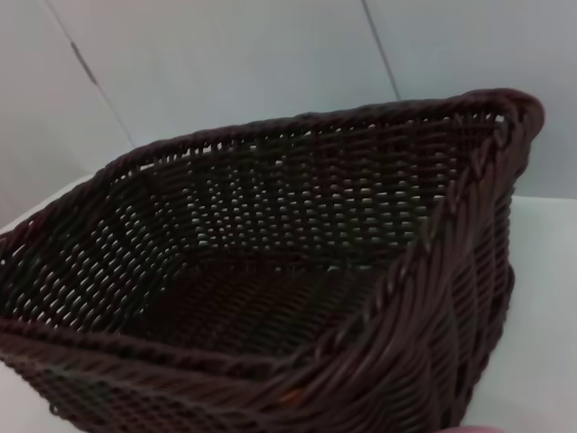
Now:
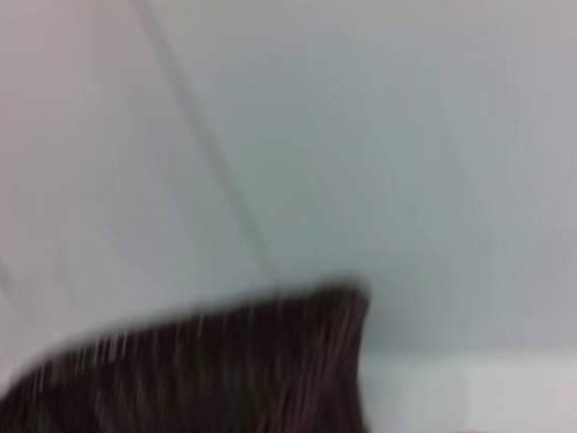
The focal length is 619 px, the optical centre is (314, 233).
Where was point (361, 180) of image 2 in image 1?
out of view
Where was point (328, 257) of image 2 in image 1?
[468, 51]
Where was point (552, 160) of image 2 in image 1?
out of view
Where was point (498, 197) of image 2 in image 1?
out of view
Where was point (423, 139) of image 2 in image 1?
out of view
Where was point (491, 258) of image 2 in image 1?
out of view
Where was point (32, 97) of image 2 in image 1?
out of view
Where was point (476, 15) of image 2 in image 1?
out of view
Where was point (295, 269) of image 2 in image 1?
[423, 65]
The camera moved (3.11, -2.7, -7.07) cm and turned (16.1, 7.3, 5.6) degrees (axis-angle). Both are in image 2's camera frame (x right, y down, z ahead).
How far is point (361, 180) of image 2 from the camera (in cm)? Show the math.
Match in image 1: out of view, so can't triangulate
Estimated depth ≈ 46.4 cm
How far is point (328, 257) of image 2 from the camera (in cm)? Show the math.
Match in image 1: (468, 51)
Lens distortion: small
Without the rotation = (468, 51) rotated by (-16.1, -7.3, -5.6) degrees = (372, 222)
Parallax in x = 372 - 328 = 44 px
Pixels from centre = 372 - 314 = 58 px
Depth = (focal length · move right - pixels from centre · move ahead) / parallax = (619 · 3.11 - 58 · (-7.07)) / 44 = (1925.09 - (-410.06)) / 44 = 2335.15 / 44 = 53.1 cm
